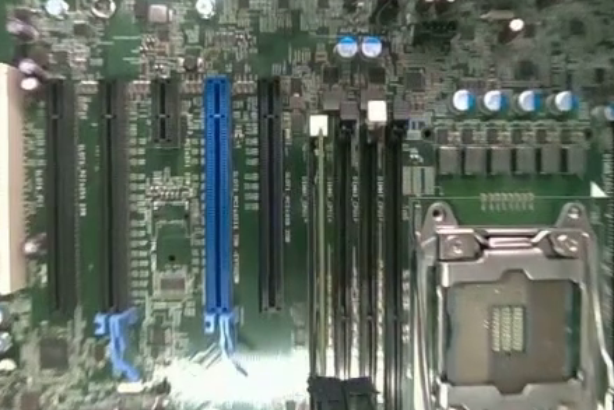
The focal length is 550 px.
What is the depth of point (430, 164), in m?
0.221
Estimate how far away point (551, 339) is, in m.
0.222
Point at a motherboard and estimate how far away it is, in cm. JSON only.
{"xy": [214, 192], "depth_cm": 21.1}
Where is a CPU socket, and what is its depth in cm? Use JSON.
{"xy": [513, 360], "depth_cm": 22.1}
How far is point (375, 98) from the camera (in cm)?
21.6
